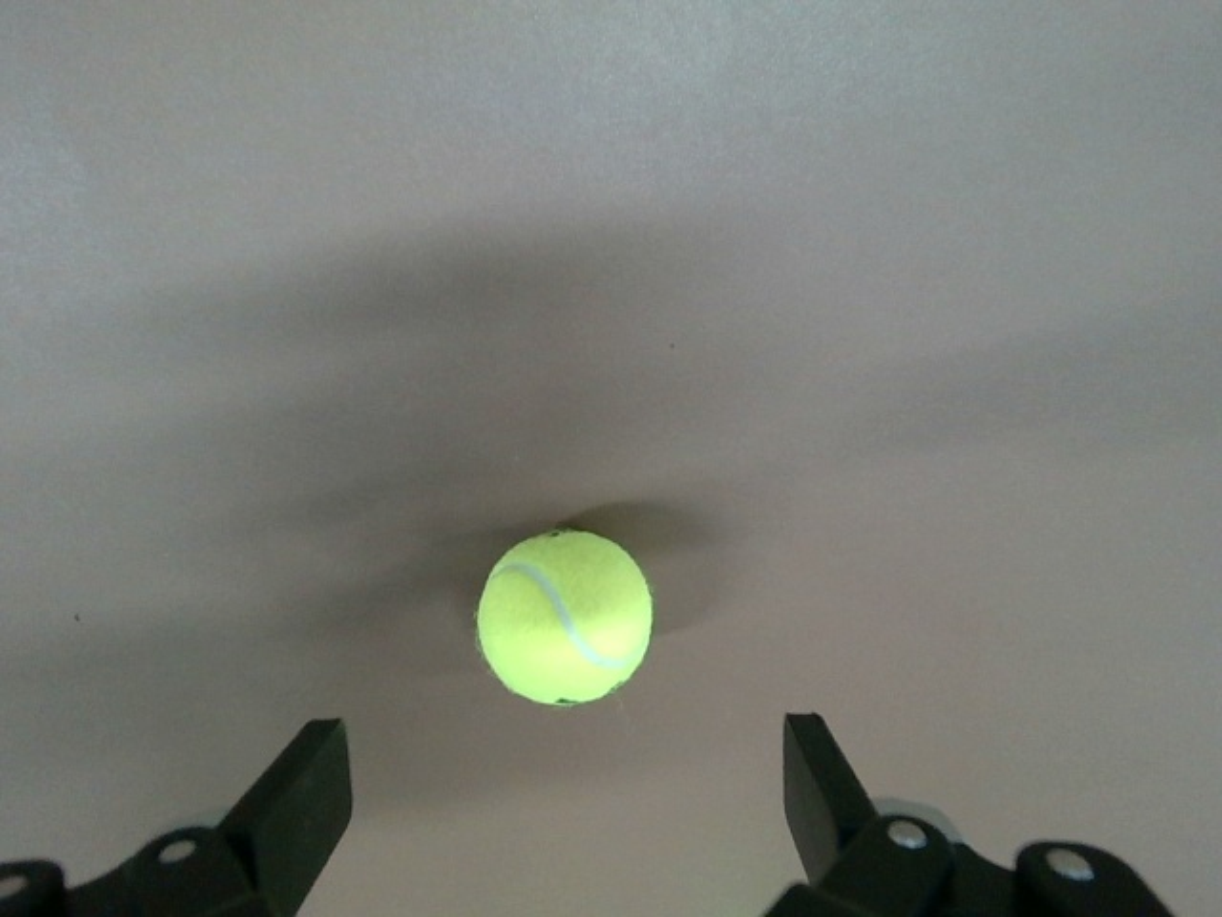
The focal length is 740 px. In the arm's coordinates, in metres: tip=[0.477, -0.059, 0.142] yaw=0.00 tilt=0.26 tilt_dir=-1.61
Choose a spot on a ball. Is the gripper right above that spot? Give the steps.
Ball: at (566, 602)
Where the gripper would land: (587, 472)
Error right in the picture ≈ -0.007 m
Error up in the picture ≈ -0.030 m
Picture right, in the arm's axes = (cos(yaw), sin(yaw)) = (cos(0.00), sin(0.00)) = (1.000, 0.000)
Picture up, in the arm's axes = (-sin(yaw), cos(yaw)) = (0.000, 1.000)
Move = error right * picture right + error up * picture up = -0.007 * (1.000, 0.000) + (-0.030) * (0.000, 1.000) = (-0.007, -0.030) m
New position = tip + move = (0.477, -0.059) + (-0.007, -0.030) = (0.470, -0.089) m
Distance to move = sqrt((-0.007)^2 + (-0.030)^2) = 0.031 m
Lined up (within 0.02 m)? 0.031 >= 0.02, so no
